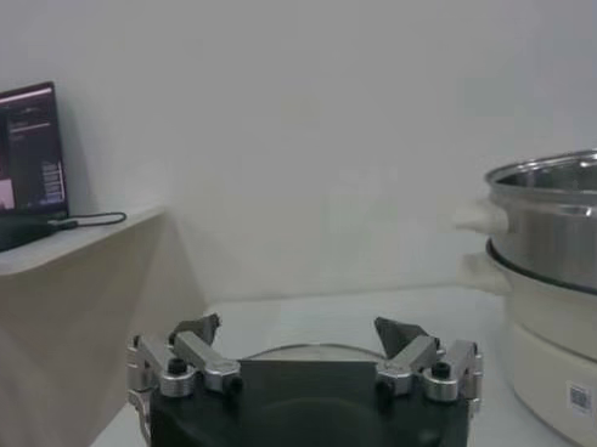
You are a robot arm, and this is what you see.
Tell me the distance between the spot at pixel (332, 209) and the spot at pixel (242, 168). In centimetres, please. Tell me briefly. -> 18.0 centimeters or so.
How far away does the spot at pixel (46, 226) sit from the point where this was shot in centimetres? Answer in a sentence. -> It's about 57.7 centimeters away.
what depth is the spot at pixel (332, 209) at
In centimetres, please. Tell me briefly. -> 71.4 centimeters from the camera.
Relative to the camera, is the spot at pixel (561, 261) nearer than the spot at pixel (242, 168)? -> Yep.
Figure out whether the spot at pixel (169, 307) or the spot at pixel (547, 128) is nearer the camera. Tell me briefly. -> The spot at pixel (547, 128).
